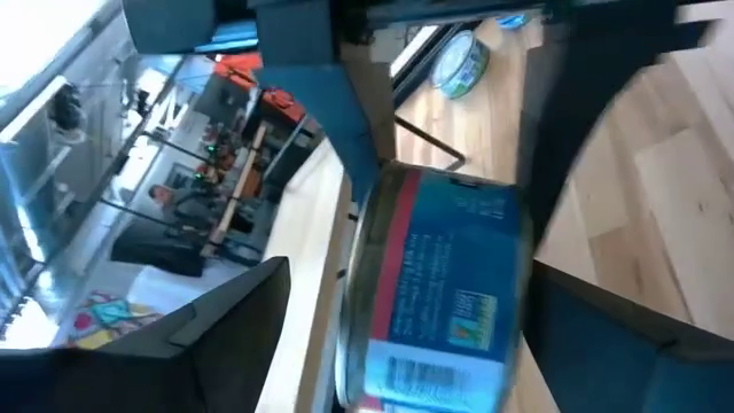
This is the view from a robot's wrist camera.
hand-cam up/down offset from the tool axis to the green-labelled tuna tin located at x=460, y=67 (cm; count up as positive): +6.5
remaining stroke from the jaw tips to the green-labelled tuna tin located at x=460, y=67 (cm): 41.0
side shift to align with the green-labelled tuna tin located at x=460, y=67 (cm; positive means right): +10.4
